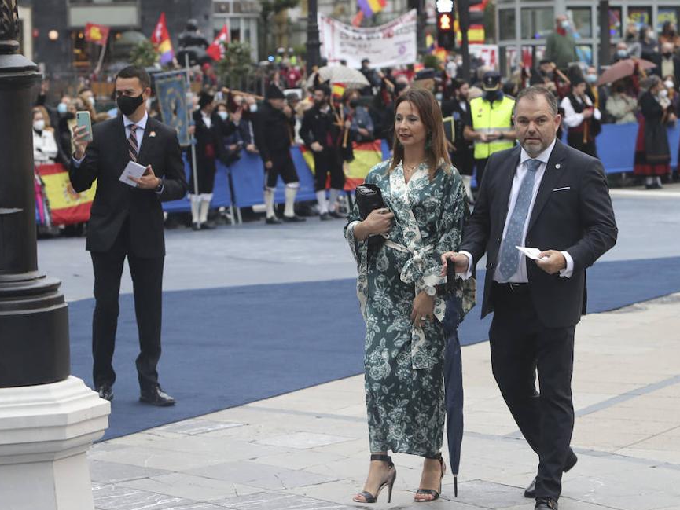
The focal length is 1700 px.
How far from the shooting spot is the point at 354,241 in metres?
7.16

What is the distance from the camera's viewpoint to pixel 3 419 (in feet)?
16.7

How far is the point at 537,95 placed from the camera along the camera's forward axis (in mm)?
6940

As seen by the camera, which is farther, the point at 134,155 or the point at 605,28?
the point at 605,28

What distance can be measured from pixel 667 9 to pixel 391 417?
92.6 feet

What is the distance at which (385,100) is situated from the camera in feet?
79.7

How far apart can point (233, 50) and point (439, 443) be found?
39169 millimetres

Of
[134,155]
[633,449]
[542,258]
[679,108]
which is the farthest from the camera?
[679,108]

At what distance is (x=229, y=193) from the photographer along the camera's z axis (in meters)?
21.9

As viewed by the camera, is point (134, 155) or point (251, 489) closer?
point (251, 489)

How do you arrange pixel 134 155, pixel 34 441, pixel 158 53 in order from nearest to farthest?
pixel 34 441 → pixel 134 155 → pixel 158 53

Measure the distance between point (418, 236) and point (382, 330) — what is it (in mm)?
428

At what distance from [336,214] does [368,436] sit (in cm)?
1409

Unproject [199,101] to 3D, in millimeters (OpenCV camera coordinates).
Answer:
(-1791, -1953, 21748)

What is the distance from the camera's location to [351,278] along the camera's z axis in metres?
15.4

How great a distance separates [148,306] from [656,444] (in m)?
3.06

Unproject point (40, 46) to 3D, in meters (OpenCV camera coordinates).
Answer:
(-11.73, -8.17, 67.15)

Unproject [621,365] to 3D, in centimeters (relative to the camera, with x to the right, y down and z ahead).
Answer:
(173, 68, 1044)

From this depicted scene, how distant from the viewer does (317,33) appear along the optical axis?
31.5m

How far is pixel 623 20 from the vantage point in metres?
33.3

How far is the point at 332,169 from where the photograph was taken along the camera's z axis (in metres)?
22.3

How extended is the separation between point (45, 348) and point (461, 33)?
20820 millimetres
